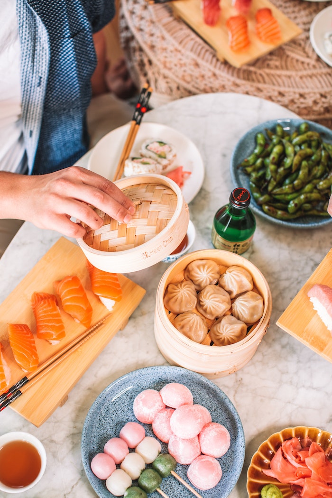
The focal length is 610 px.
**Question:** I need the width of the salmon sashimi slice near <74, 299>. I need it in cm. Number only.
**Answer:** 3.9

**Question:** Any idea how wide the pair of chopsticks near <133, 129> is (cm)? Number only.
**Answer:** 1.4

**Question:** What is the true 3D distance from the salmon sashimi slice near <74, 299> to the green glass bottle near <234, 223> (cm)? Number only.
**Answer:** 26.2

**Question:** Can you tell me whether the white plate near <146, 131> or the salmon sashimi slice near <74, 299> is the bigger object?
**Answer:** white plate

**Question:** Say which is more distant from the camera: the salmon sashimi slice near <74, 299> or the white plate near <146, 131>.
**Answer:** white plate

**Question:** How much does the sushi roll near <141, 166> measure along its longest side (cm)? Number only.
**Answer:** 6.1

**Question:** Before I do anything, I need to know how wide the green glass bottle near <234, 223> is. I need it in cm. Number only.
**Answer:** 6.5

